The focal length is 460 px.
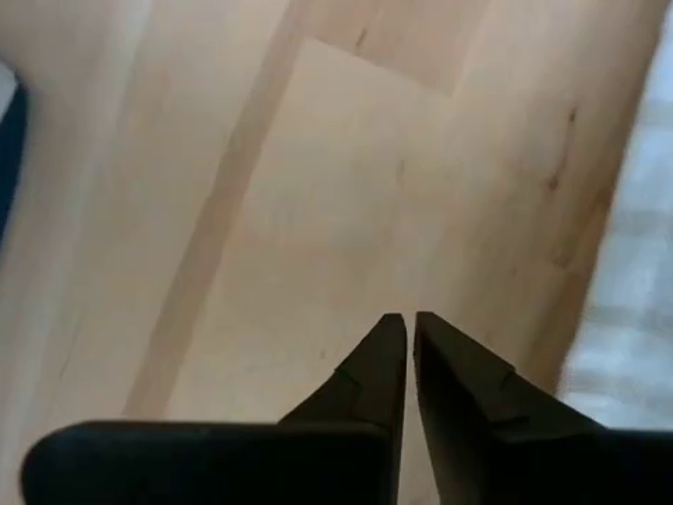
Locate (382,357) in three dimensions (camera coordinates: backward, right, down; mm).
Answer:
(-79, 8, 18)

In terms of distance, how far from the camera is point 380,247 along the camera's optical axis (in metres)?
0.130

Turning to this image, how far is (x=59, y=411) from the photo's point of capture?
15.0 cm

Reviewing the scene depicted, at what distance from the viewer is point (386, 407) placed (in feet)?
0.204

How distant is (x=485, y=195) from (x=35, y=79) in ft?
0.437

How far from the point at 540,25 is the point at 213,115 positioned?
9.2cm

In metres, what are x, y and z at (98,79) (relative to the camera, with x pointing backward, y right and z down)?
(-0.132, -0.068, -0.049)

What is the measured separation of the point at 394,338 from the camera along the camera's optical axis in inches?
3.47

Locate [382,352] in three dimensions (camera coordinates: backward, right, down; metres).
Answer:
(-0.082, 0.008, 0.018)

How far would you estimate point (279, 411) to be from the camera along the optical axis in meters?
0.141

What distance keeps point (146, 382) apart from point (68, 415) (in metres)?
0.031

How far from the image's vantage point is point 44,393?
0.149 m

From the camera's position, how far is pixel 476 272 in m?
0.129

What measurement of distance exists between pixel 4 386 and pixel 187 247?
3.13 inches

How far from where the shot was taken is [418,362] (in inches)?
3.74

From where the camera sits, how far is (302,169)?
0.425 feet

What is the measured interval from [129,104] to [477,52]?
0.322 feet
